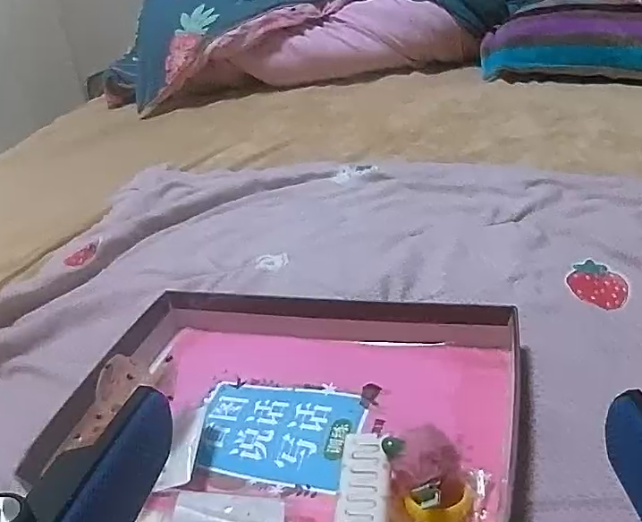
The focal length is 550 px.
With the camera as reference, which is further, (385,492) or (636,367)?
(636,367)

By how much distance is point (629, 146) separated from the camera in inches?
27.56

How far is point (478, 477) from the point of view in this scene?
11.38 inches

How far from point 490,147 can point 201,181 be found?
1.384 feet

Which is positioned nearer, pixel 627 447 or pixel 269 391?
pixel 627 447

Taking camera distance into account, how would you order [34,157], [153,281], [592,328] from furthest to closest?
[34,157] → [153,281] → [592,328]

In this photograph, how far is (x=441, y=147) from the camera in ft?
2.60

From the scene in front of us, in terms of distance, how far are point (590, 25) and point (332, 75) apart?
61.9cm

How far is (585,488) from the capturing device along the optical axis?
270 mm

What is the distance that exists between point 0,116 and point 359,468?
8.809ft

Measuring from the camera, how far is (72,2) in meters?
2.51

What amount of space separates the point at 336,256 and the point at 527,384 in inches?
9.58

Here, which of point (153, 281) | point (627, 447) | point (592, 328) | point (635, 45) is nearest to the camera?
point (627, 447)

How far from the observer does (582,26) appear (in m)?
0.99

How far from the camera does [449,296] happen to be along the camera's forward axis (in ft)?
1.49

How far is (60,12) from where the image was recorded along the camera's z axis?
2530mm

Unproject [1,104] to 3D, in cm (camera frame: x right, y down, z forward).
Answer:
(-158.8, -73.6, 228.4)

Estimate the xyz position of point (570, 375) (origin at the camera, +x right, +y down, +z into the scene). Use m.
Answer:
(0.172, 0.081, 0.349)

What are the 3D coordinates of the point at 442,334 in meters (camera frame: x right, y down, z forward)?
(0.091, 0.056, 0.406)

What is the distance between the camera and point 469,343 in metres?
0.40

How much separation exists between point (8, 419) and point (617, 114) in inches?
38.20

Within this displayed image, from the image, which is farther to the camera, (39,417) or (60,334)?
(60,334)

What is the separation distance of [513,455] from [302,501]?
0.13m
